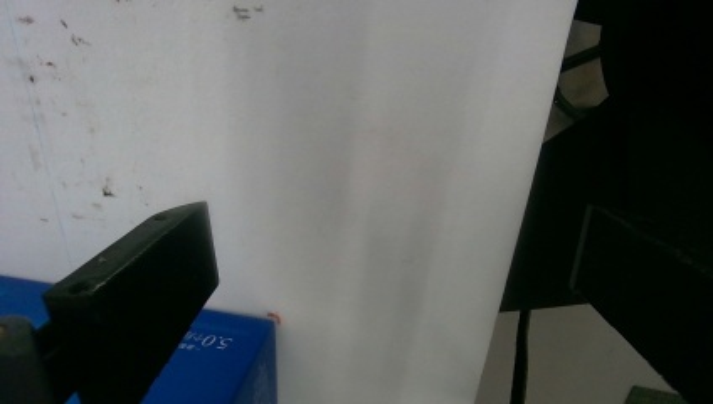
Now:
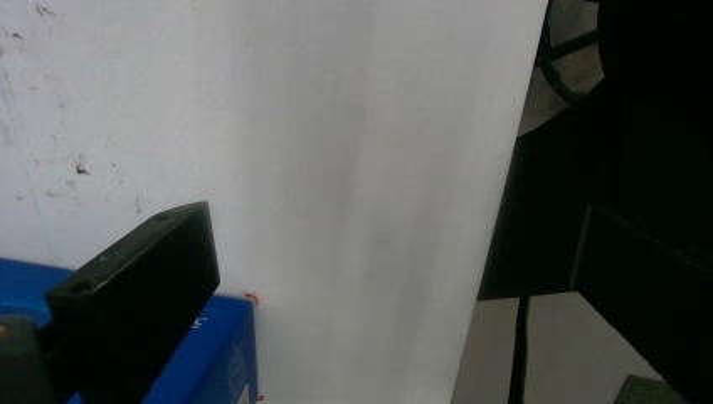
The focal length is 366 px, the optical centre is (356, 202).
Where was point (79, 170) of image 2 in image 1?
[106, 193]
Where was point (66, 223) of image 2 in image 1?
[90, 244]
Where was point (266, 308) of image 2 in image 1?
[287, 327]
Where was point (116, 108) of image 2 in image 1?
[145, 133]
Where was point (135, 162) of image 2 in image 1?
[161, 185]
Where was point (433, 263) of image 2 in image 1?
[454, 282]
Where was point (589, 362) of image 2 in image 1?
[593, 373]
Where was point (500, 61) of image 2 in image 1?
[522, 89]
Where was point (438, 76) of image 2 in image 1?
[462, 103]
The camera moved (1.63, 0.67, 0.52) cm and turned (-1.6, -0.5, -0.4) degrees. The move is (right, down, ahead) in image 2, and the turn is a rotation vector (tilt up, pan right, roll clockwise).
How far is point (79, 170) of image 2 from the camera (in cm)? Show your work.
In image 1: (106, 193)
Lens distortion: small
Without the rotation = (106, 193) rotated by (1.6, 0.5, 0.4) degrees = (110, 181)
Shift in x = 110 - 79 = 31 px
Pixels from centre = 110 - 356 = -246 px
Depth = (focal length * move right - pixels from centre * move ahead) / shift = (366 * 1.63 - (-246) * 0.52) / 31 = (596.58 - (-127.92)) / 31 = 724.5 / 31 = 23.4 cm
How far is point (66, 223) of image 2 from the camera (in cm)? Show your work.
In image 1: (90, 244)
Lens distortion: small
Without the rotation = (90, 244) rotated by (1.6, 0.5, 0.4) degrees = (95, 232)
Shift in x = 95 - 66 = 29 px
Pixels from centre = 95 - 356 = -261 px
Depth = (focal length * move right - pixels from centre * move ahead) / shift = (366 * 1.63 - (-261) * 0.52) / 29 = (596.58 - (-135.72)) / 29 = 732.3 / 29 = 25.3 cm
